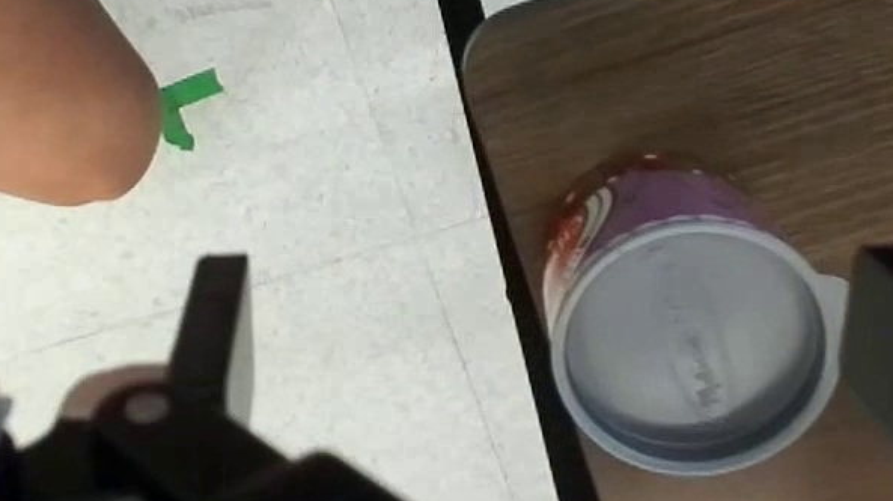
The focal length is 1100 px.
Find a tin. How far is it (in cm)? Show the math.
Position in the image: (697, 352)
Opposite edges: (551, 375), (808, 264)
Size in pixels = √((808 − 551)² + (375 − 264)²) = 280 px
Real size ≈ 5.9 cm
Distance = focal length × real size ÷ size in pixels = 1100 × 5.9 ÷ 280 = 23.2 cm
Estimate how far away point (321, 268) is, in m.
1.06
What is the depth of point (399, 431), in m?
1.11
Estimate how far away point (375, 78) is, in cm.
99.6
